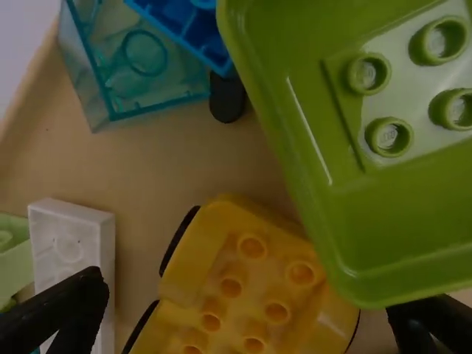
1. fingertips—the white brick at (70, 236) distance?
About 7.0 cm.
